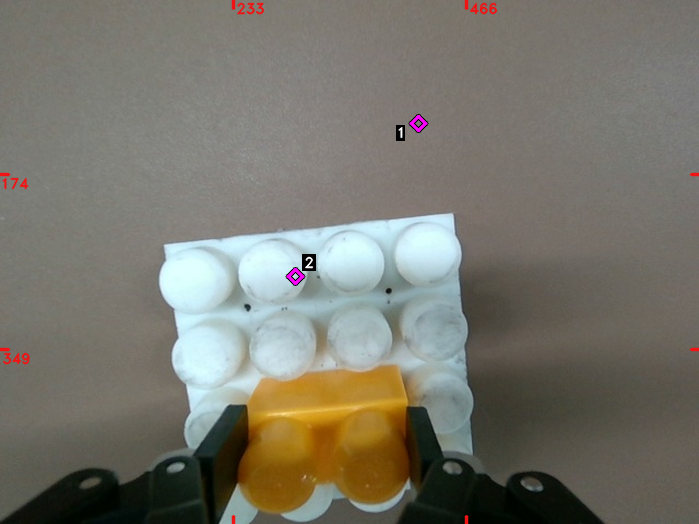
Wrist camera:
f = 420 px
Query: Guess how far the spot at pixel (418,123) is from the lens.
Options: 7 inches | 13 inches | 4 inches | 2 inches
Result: 7 inches
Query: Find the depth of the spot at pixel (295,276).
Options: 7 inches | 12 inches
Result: 7 inches
